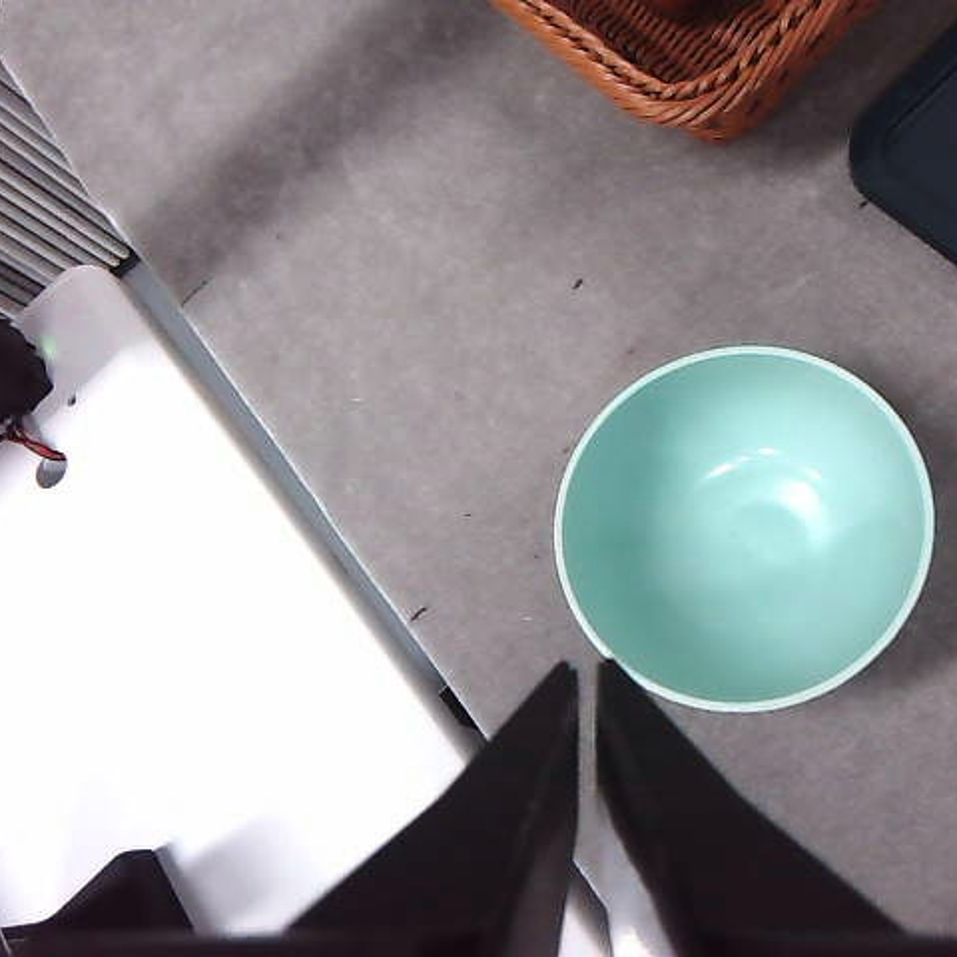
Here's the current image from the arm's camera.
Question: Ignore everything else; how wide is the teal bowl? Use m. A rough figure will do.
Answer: 0.11m

